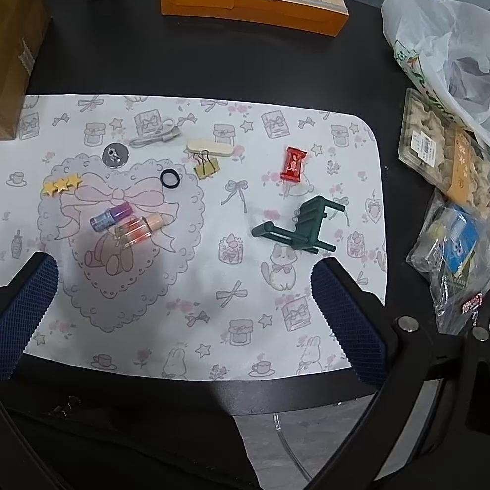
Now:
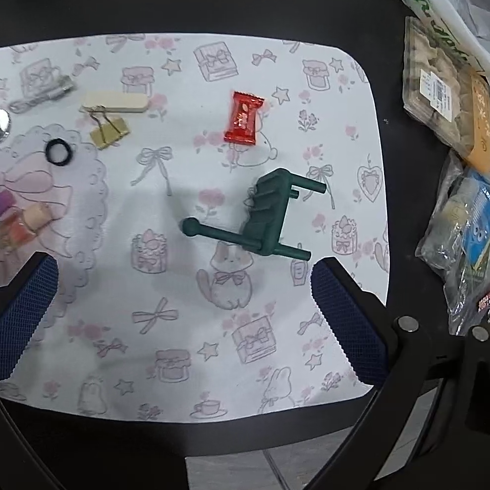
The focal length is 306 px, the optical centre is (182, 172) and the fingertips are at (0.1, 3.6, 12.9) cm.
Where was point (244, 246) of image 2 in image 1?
[292, 246]
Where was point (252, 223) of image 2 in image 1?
[298, 231]
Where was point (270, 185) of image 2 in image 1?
[311, 206]
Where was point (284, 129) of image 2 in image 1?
[318, 172]
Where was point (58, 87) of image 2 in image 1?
[170, 133]
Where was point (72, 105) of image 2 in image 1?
[178, 147]
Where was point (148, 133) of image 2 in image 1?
[232, 170]
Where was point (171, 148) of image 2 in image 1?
[247, 181]
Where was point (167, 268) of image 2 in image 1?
[242, 260]
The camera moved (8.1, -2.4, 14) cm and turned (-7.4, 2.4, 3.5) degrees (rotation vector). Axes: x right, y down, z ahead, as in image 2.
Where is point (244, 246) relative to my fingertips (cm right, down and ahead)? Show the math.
Match in image 1: (292, 246)
Lens distortion: too large to triangulate
Estimated depth ≈ 21.6 cm
Right of the camera ≈ 4.5 cm
Down from the camera ≈ 5.4 cm
Offset = (right, down, depth) - fingertips = (4.5, 5.4, 21.6) - (0.1, 3.6, 12.9) = (4.4, 1.8, 8.7) cm
Would the fingertips close on that exact spot? no
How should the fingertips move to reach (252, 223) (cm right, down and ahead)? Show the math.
Match in image 1: (298, 231)
Lens distortion: too large to triangulate
Estimated depth ≈ 24.8 cm
Right of the camera ≈ 5.8 cm
Down from the camera ≈ 4.3 cm
Offset = (right, down, depth) - fingertips = (5.8, 4.3, 24.8) - (0.1, 3.6, 12.9) = (5.7, 0.7, 11.9) cm
Would the fingertips close on that exact spot? no
